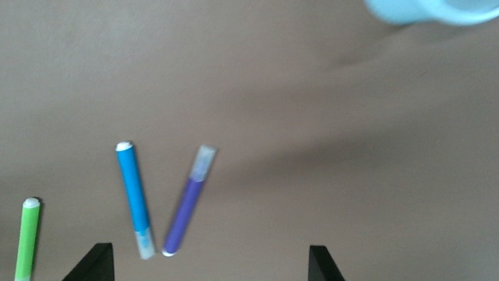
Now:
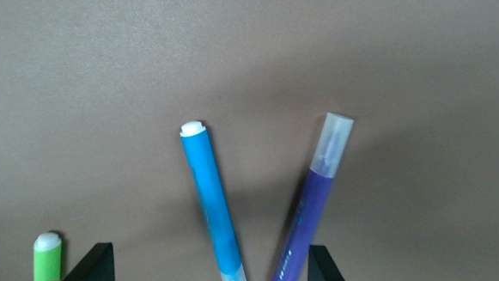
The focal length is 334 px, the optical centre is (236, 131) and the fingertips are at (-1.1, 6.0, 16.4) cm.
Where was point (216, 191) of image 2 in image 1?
[135, 185]
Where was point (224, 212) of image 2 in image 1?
[139, 197]
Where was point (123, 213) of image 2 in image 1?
[79, 189]
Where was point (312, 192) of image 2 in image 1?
[190, 189]
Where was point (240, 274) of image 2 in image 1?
[147, 232]
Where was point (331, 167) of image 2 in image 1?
[201, 175]
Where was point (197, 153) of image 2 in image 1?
[125, 161]
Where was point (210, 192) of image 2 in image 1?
[131, 184]
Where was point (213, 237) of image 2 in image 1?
[132, 209]
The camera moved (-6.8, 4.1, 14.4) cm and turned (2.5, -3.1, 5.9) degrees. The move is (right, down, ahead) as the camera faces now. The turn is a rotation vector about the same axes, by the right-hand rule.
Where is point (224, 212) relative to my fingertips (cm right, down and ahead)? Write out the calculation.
Same point in image 1: (139, 197)
Lens distortion: small
Corrected for the turn = (139, 197) rotated by (-2.5, 3.1, -5.9) degrees = (165, 220)
Shift in x = 165 - 224 = -59 px
Pixels from centre = 165 - 236 = -71 px
Depth = (focal length * move right - pixels from centre * move ahead) / shift = (334 * (-6.8) - (-71) * 14.4) / (-59) = (-2271.2 - (-1022.4)) / (-59) = -1248.8 / (-59) = 21.2 cm
Right of the camera = (x - centre x) * depth / focal length = (224 - 236) * 21.2 / 334 = -0.8 cm
Down from the camera = (y - centre y) * depth / focal length = (212 - 131) * 21.2 / 334 = 5.1 cm
From the fingertips = (right, down, depth) - fingertips = (-0.8, 5.1, 21.2) - (-1.1, 6.0, 16.4) = (0.3, -0.9, 4.8) cm
Between the fingers? no
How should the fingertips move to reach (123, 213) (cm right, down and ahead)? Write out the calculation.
Same point in image 1: (79, 189)
Lens distortion: small, but there's too little parallax to triangulate reliably
Depth by eye: about 21.7 cm
Right of the camera = (x - centre x) * depth / focal length = (123 - 236) * 21.7 / 334 = -7.3 cm
Down from the camera = (y - centre y) * depth / focal length = (213 - 131) * 21.7 / 334 = 5.3 cm
From the fingertips = (right, down, depth) - fingertips = (-7.3, 5.3, 21.7) - (-1.1, 6.0, 16.4) = (-6.2, -0.7, 5.3) cm
Between the fingers? no
